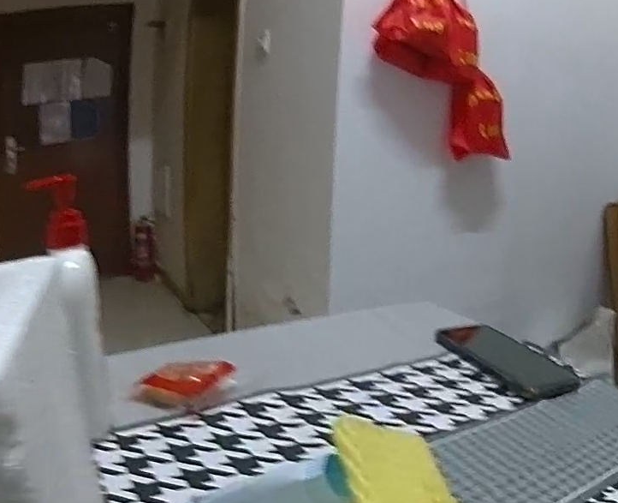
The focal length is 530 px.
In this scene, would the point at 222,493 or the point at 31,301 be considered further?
the point at 222,493

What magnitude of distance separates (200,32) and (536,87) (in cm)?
173.8

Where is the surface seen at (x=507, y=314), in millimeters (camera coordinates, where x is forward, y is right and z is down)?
(1883, 744, 220)

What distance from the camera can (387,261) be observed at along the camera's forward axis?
5.198 feet

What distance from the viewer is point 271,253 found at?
1876 millimetres

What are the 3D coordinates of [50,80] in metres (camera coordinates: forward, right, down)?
(3.292, -1.801, -1.294)

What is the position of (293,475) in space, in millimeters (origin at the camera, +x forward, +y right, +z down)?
(227, -8, 102)

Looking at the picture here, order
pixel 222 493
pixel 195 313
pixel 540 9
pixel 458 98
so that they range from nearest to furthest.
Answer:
pixel 222 493, pixel 458 98, pixel 540 9, pixel 195 313

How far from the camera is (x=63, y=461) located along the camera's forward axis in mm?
180

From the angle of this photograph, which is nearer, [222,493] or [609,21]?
[222,493]

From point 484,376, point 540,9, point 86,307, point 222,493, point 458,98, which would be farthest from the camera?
point 540,9

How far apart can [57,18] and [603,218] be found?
11.816 ft

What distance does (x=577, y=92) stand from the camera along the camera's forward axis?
6.013ft

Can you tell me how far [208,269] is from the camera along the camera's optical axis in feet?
9.656

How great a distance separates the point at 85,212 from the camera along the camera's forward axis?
359.8cm

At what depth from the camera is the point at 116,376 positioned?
0.473m

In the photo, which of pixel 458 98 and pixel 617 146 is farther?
pixel 617 146

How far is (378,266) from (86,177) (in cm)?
274.9

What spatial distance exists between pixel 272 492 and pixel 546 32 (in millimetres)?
1956

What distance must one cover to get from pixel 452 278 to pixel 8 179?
309.7 centimetres

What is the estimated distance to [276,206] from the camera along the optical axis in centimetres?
181.9

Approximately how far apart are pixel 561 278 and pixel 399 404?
1829mm

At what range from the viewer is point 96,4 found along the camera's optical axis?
331.4 centimetres
